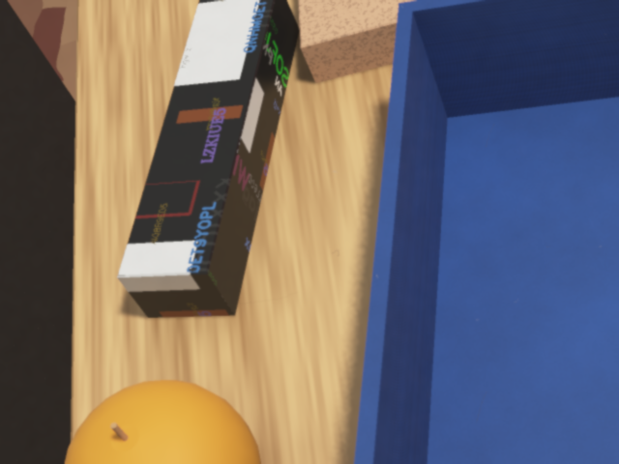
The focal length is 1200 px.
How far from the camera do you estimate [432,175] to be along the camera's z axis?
539 millimetres

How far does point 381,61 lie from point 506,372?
19.7 cm

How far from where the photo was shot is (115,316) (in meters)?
0.58

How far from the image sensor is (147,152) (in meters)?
0.64

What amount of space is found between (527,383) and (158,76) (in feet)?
0.96

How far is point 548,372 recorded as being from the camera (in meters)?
0.49

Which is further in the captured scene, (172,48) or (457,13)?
(172,48)

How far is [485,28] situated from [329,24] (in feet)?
0.34

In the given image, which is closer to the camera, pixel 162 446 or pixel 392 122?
pixel 162 446

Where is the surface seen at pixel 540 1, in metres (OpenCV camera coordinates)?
(0.099, -0.099, 0.516)

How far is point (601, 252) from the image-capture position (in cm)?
51.2

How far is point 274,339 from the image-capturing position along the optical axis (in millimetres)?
541

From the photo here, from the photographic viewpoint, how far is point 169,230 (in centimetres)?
55.0

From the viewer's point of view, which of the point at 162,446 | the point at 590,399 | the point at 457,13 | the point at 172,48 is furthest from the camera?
the point at 172,48

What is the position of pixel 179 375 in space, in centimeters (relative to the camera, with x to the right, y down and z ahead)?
(-5.9, 6.5, 54.5)

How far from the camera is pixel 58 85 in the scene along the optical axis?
56.63 inches

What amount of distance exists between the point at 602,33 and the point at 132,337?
255 millimetres
